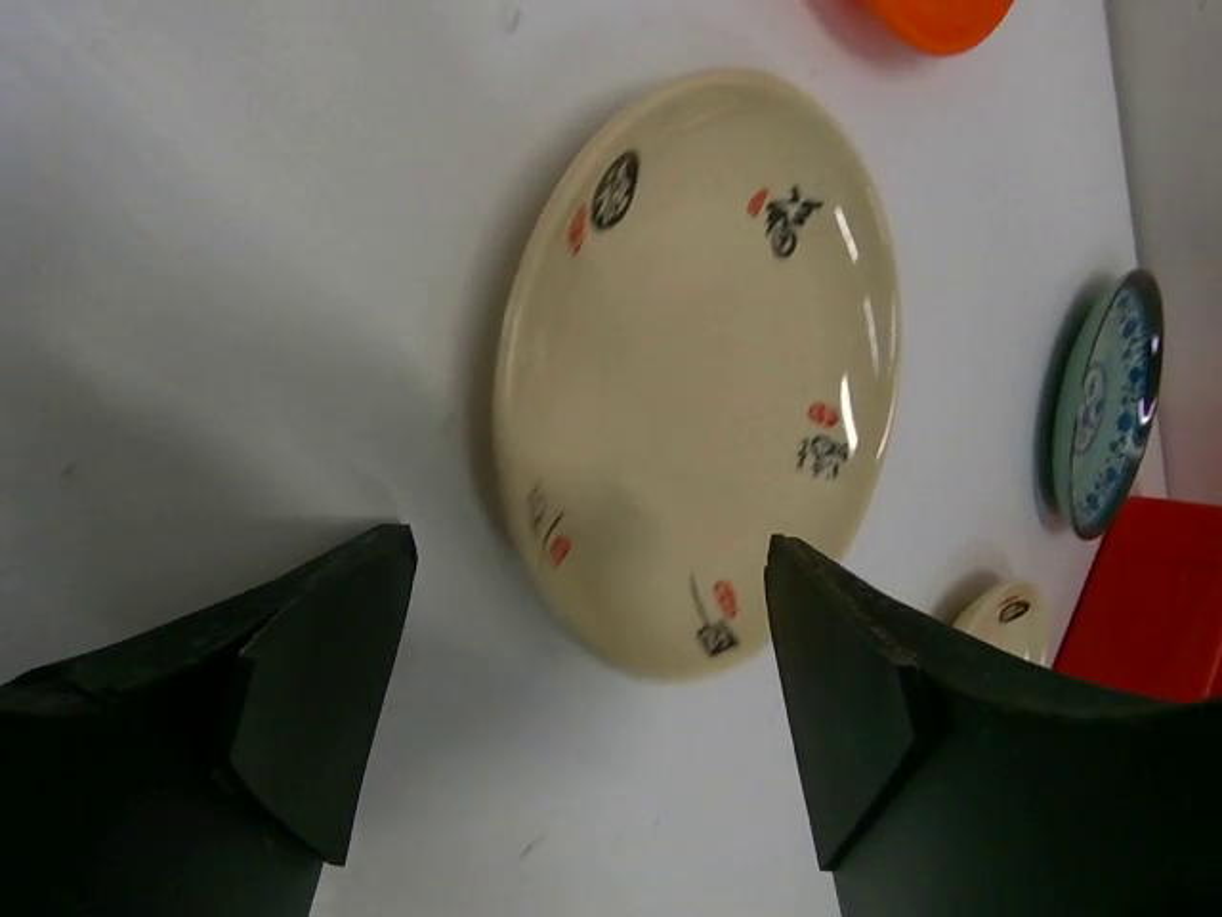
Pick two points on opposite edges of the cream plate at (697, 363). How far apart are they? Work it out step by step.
Actual size ≈ 15.0 cm
Opposite edges: (652, 677), (739, 68)
Apparent size = sqrt((739 - 652)^2 + (677 - 68)^2) = 615 px
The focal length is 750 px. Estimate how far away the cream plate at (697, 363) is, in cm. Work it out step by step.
Depth = focal length * actual size / apparent size = 750 * 15.0 / 615 = 18.3 cm
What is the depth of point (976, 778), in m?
0.06
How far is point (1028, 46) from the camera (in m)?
0.30
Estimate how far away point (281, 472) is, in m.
0.13
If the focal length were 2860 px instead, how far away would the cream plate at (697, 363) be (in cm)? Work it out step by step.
Depth = focal length * actual size / apparent size = 2860 * 15.0 / 615 = 69.8 cm
